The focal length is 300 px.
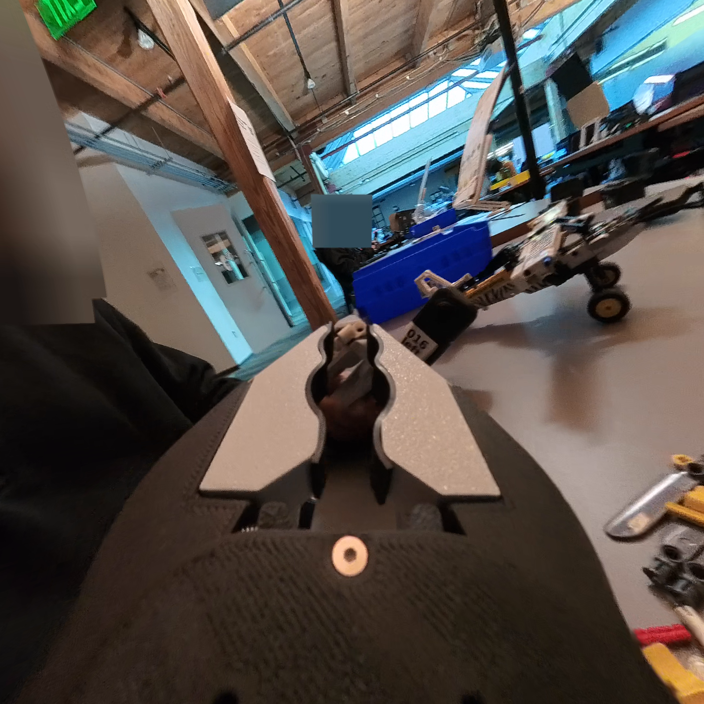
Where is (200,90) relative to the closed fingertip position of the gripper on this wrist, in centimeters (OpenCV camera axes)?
(-87.4, -149.2, 154.5)

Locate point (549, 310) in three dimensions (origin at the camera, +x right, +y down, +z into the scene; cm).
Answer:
(23.6, -4.9, 35.2)

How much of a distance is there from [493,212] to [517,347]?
127.2 centimetres

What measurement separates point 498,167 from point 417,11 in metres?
2.48

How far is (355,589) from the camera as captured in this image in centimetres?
4.6

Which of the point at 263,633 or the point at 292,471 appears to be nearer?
the point at 263,633

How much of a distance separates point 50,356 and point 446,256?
57.2 centimetres

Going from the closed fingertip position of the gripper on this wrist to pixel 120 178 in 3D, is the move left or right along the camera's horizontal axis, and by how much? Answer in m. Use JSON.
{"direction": "left", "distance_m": 2.772}

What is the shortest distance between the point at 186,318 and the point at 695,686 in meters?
4.70

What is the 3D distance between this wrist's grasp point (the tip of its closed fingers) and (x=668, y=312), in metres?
0.30

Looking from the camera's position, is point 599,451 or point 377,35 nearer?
point 599,451

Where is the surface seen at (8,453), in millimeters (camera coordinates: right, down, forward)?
(-242, 71, 208)

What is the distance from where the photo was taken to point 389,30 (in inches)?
168.94

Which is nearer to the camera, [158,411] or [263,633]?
[263,633]

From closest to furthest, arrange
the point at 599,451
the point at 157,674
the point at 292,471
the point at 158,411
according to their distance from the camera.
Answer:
the point at 157,674, the point at 292,471, the point at 599,451, the point at 158,411

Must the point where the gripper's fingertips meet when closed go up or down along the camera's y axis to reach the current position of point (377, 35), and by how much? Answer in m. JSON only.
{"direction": "up", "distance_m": 4.549}

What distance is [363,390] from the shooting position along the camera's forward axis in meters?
0.20

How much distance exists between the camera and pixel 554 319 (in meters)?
0.33

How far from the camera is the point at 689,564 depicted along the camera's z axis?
11.1 centimetres

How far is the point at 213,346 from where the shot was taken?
4.21 meters

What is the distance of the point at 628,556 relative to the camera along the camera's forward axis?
0.13m

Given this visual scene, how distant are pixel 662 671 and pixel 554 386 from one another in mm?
172

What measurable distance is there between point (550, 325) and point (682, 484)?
0.22 m

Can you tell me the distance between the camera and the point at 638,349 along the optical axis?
0.23 m

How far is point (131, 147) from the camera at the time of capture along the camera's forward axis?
139.10 inches

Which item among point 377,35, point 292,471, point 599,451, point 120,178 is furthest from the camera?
point 377,35

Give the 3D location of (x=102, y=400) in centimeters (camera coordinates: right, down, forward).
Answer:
(-24.1, 4.7, 28.5)
